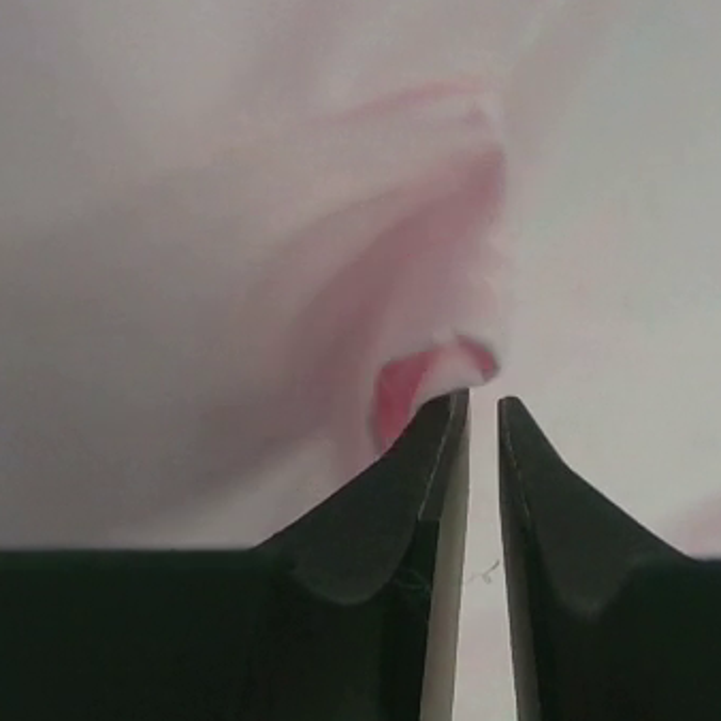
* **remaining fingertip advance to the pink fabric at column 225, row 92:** 2.2 cm.
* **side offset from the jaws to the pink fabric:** Left by 3.7 cm.
